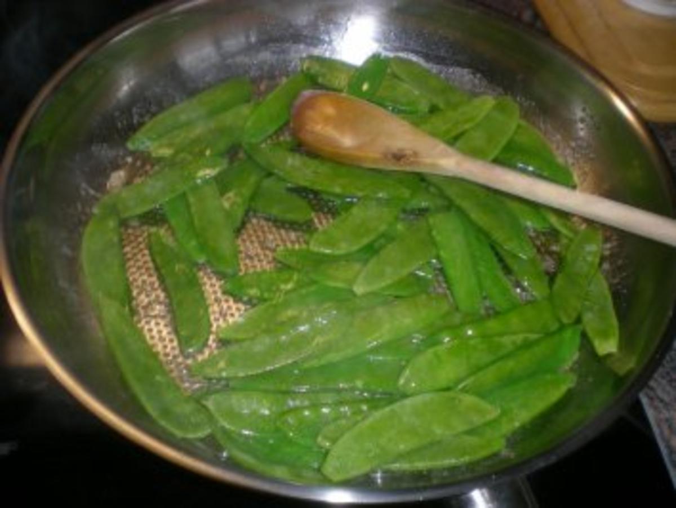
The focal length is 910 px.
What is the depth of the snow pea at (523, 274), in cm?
41.0
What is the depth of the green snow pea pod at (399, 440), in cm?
34.8
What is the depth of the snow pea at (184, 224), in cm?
41.4
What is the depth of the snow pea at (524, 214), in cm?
42.7
